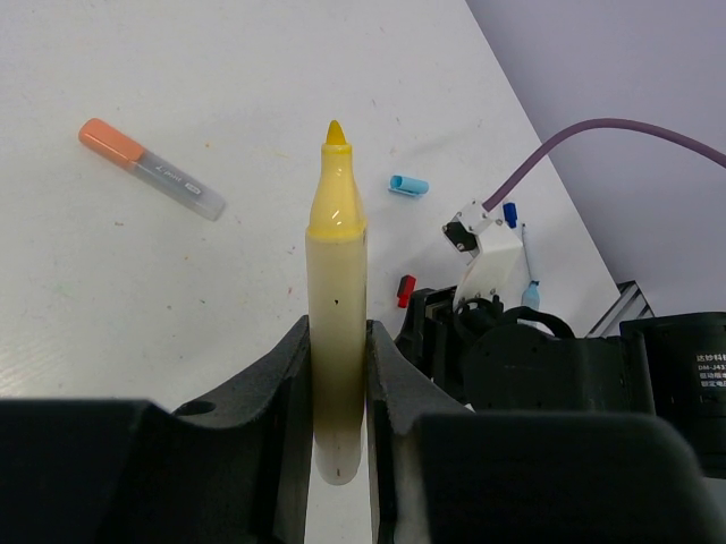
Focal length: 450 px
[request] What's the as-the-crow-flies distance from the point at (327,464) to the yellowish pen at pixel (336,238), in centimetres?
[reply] About 7.0 centimetres apart.
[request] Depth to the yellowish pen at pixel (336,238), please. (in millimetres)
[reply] The yellowish pen at pixel (336,238) sits about 105 millimetres away.
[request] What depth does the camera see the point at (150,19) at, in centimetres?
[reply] 40.1 centimetres.
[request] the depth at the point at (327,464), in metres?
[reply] The point at (327,464) sits about 0.131 metres away.
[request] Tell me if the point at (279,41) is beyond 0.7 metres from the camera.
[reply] No
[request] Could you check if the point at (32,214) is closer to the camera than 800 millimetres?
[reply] Yes
